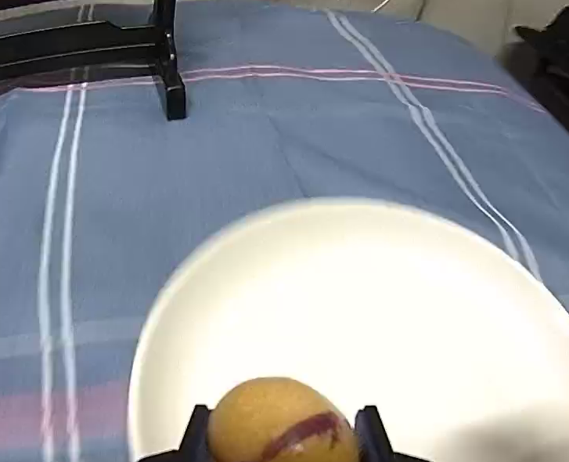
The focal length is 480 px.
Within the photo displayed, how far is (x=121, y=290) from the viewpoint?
25.5 cm

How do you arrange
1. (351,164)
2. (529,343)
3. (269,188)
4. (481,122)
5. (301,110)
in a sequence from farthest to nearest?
(481,122), (301,110), (351,164), (269,188), (529,343)

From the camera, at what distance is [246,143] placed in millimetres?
374

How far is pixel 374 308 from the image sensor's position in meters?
0.268

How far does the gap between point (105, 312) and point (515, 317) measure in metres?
0.240

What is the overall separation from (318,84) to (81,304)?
30.5 centimetres

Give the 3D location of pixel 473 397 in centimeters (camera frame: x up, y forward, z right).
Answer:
(-8.9, 23.8, 10.4)

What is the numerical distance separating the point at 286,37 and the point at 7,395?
451 millimetres

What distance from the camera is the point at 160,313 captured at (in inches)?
8.23

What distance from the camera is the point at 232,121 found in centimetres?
39.4

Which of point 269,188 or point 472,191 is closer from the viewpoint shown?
point 269,188

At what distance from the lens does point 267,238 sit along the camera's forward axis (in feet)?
0.858

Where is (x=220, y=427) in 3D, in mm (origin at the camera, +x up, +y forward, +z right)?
(-44, 100, -14)

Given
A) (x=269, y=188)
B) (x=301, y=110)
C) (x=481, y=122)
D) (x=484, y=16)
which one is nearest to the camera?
(x=269, y=188)

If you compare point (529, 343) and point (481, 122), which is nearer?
point (529, 343)

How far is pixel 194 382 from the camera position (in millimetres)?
211

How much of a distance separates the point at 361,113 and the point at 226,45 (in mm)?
174

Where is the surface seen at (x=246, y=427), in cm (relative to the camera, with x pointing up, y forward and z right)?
(-4.1, 9.5, -0.8)

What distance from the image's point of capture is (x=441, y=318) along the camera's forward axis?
0.270 metres

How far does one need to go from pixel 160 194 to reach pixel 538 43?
3.757 feet

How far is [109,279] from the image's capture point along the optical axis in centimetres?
26.0

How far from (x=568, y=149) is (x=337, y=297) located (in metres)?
0.376

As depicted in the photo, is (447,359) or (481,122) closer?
(447,359)
